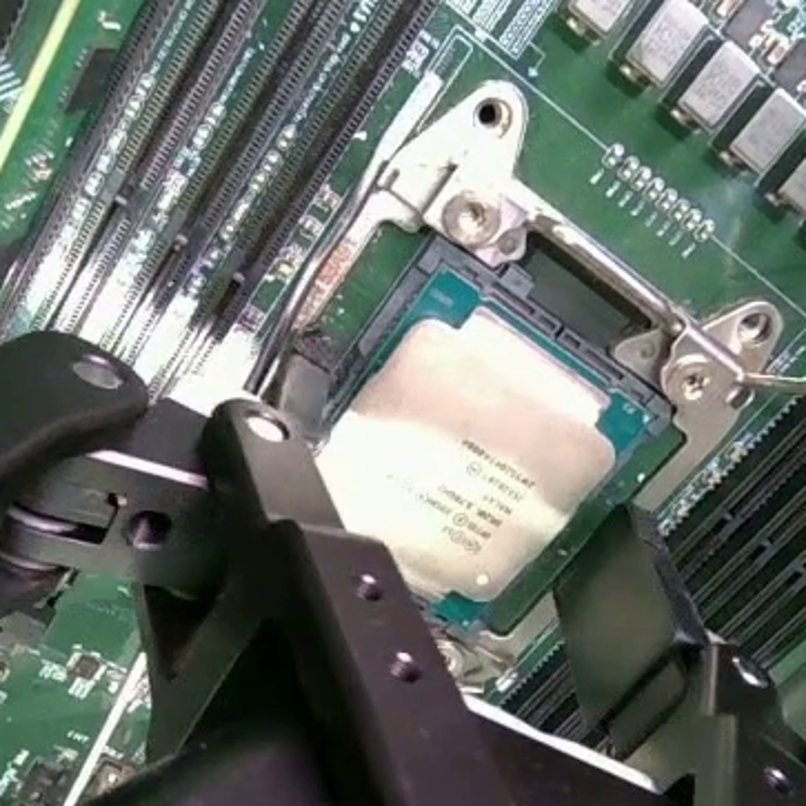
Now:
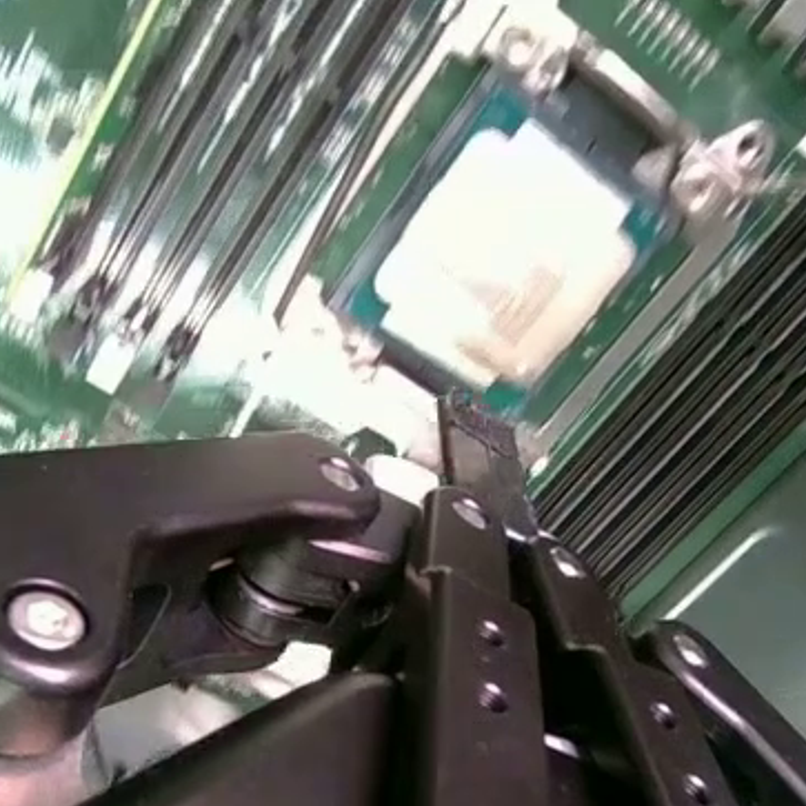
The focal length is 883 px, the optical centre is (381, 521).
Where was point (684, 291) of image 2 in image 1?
[677, 484]
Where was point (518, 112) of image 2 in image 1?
[470, 292]
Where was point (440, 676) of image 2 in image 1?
on the gripper
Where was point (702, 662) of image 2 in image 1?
on the gripper
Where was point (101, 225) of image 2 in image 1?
out of view
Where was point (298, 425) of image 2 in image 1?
hidden
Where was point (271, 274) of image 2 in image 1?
hidden
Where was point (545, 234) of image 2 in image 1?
[506, 432]
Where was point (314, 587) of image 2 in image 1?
moved
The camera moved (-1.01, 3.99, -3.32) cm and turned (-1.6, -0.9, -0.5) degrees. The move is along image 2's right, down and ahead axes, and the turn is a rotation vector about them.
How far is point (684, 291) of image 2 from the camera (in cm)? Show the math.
In image 1: (677, 484)
Lens distortion: small
Without the rotation = (677, 484) rotated by (1.6, 0.9, 0.5) degrees = (693, 462)
Disparity in y = 462 - 291 = 171 px
Pixels from centre = 462 - 521 = -59 px
Depth = (focal length * move down - pixels from centre * move ahead) / disparity = (883 * 3.99 - (-59) * (-3.32)) / 171 = (3523.17 - 195.88) / 171 = 3327.29 / 171 = 19.5 cm
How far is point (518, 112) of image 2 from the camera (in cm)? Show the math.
In image 1: (470, 292)
Lens distortion: small
Without the rotation = (470, 292) rotated by (1.6, 0.9, 0.5) degrees = (487, 266)
Disparity in y = 266 - 112 = 154 px
Pixels from centre = 266 - 521 = -255 px
Depth = (focal length * move down - pixels from centre * move ahead) / disparity = (883 * 3.99 - (-255) * (-3.32)) / 154 = (3523.17 - 846.6) / 154 = 2676.57 / 154 = 17.4 cm
